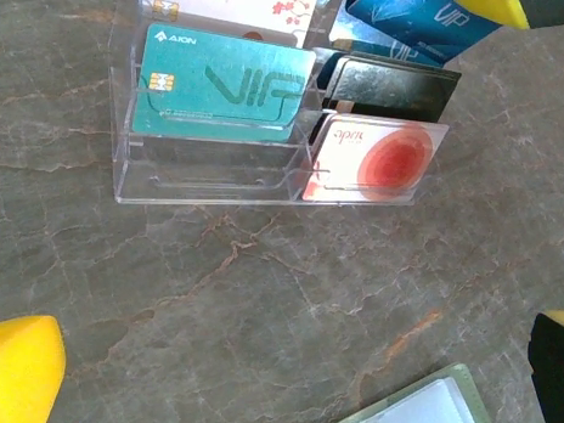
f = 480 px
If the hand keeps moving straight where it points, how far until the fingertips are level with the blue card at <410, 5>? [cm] 19.1 cm
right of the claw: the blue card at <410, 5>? Yes
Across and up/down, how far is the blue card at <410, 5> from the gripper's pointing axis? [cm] Right by 6.0 cm and up by 3.7 cm
